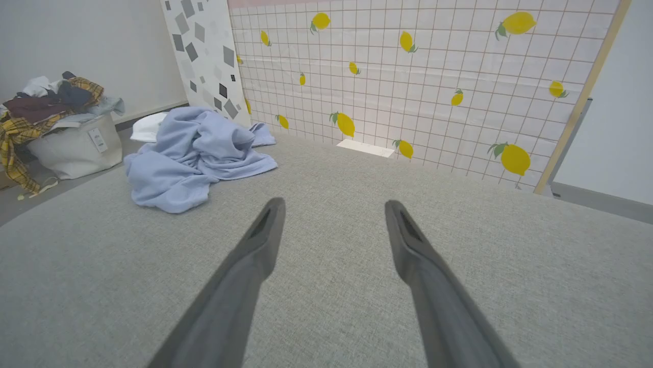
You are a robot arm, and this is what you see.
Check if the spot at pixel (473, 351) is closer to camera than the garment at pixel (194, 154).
yes
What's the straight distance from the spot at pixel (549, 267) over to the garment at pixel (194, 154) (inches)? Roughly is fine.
17 in
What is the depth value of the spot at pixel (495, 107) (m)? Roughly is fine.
0.71 m
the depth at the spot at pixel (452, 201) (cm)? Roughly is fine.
31 cm
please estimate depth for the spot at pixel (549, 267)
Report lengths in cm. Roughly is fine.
22 cm
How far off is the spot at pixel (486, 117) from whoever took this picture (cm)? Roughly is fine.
74 cm
